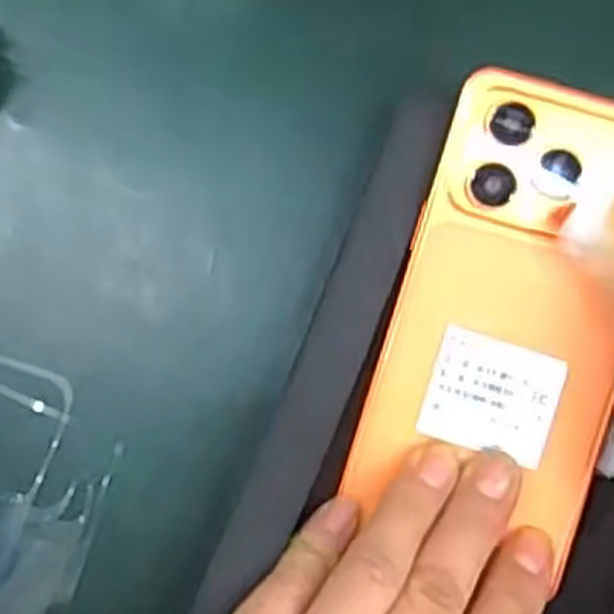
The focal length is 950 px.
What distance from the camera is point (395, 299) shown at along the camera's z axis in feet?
1.039

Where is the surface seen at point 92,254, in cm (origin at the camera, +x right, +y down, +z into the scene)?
(-7.8, -1.9, 34.1)

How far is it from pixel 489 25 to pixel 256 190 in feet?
0.354

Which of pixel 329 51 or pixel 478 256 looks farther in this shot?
pixel 329 51

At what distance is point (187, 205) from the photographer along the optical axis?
347mm

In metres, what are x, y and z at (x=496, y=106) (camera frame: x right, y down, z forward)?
(0.060, -0.064, 0.307)

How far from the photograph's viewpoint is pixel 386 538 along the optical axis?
0.967 feet

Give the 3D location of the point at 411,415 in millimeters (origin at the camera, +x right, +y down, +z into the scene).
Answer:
(33, 35, 318)

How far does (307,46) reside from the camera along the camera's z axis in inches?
13.92

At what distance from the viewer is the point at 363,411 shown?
319mm

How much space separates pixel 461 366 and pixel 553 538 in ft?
0.202

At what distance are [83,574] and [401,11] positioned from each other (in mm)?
233

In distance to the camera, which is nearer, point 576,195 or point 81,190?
point 576,195

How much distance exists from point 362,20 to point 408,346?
127 mm

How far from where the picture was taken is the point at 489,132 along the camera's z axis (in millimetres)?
308

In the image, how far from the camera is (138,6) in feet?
1.155

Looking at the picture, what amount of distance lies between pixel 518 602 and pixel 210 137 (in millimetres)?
187

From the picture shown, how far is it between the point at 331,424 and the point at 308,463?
0.014 metres

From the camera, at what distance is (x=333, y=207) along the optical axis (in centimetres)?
35.2

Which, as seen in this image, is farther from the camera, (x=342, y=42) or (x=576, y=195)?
(x=342, y=42)

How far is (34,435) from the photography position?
334 millimetres
